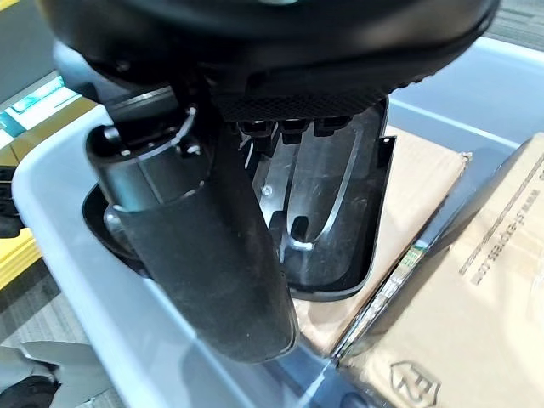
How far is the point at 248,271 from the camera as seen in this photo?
0.074 metres

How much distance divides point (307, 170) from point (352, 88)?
0.534ft

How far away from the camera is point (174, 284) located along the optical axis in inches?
2.79

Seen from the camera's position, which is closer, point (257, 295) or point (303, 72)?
point (303, 72)

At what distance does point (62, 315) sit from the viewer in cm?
75.8

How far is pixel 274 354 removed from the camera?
93mm

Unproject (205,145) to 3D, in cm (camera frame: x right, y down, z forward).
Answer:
(-1.5, -1.5, 5.8)

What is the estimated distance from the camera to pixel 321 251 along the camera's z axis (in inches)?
7.93

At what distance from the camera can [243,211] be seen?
69 mm

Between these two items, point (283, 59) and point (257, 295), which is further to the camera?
point (257, 295)

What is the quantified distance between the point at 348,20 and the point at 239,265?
6.0 cm

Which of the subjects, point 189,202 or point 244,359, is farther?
point 244,359

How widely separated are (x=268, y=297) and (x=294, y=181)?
0.153 metres

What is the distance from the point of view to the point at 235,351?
8.8cm

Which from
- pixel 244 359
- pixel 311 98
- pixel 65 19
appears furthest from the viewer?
pixel 244 359

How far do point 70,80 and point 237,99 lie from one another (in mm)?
35

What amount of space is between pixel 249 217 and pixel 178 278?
25mm

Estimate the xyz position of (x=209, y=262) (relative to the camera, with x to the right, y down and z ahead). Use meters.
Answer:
(-0.016, 0.013, 0.067)

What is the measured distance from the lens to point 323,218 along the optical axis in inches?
8.06

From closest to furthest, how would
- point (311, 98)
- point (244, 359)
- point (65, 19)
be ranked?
point (65, 19) < point (311, 98) < point (244, 359)

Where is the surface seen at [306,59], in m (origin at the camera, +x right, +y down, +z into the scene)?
(0.007, -0.032, 0.054)

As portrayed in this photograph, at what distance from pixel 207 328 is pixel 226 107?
0.216ft

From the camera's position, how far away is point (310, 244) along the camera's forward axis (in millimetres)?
198
